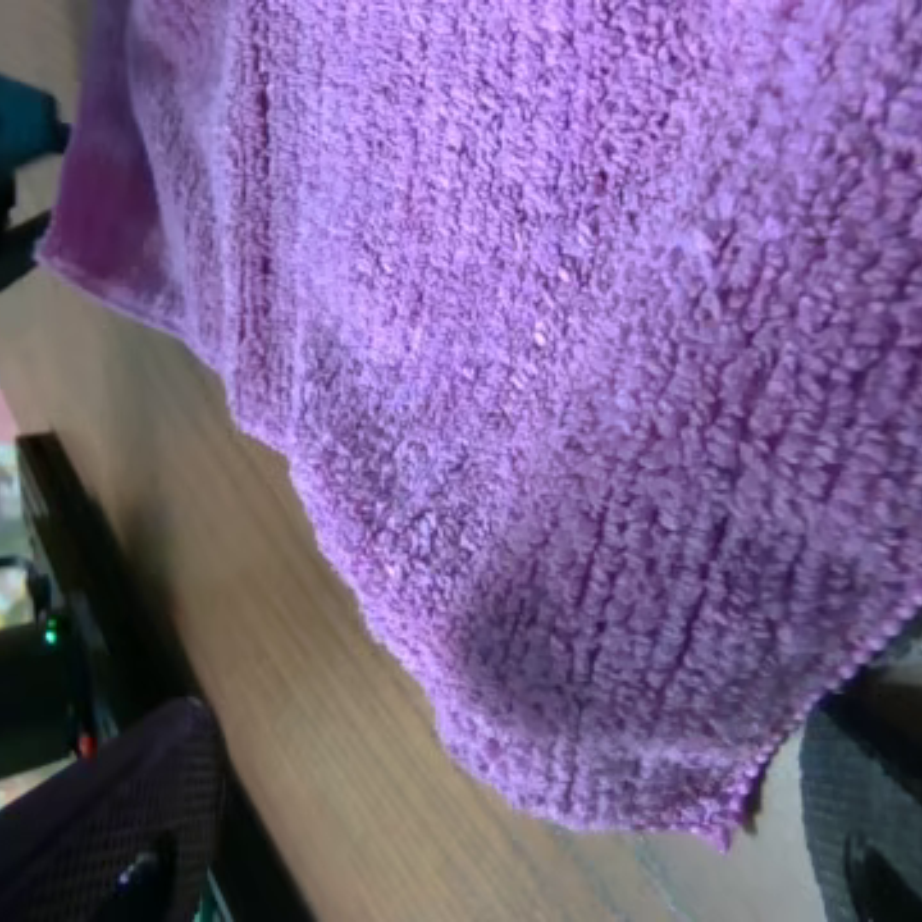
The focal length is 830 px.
how far away is the purple cloth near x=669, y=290 from the camera in this shot
A: 26.2 cm
B: 15.9 cm
C: 43.1 cm
D: 9.7 cm
=> D
Hand frame: the purple cloth's up/down offset from the tool axis?
A: 4.8 cm up
B: 4.8 cm down
=> A
For alignment with the purple cloth, is a rightward move of the end effector required?
A: No
B: Yes
=> B
